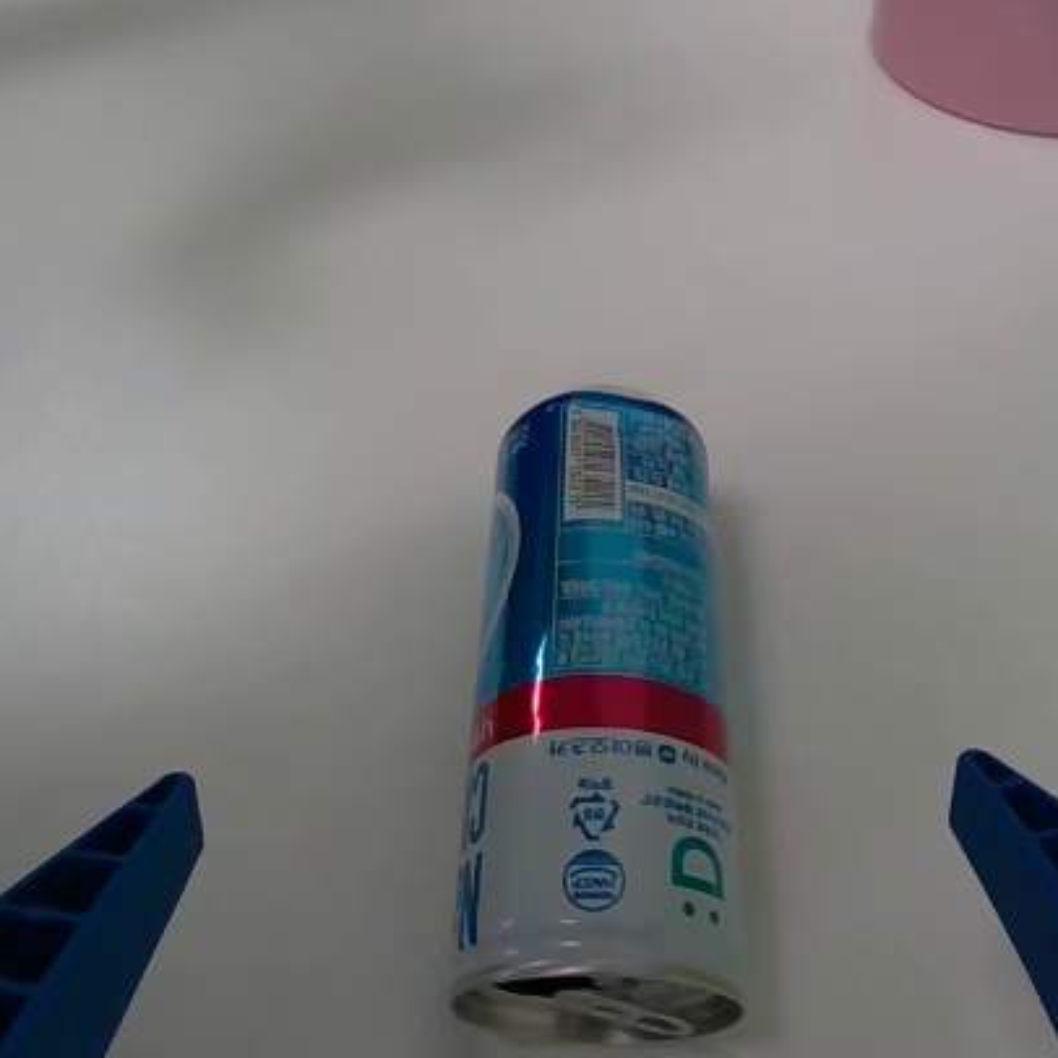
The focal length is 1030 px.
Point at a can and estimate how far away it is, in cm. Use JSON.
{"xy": [595, 845], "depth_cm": 17.3}
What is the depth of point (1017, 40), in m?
0.354
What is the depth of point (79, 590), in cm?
28.1
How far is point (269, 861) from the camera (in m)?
0.227
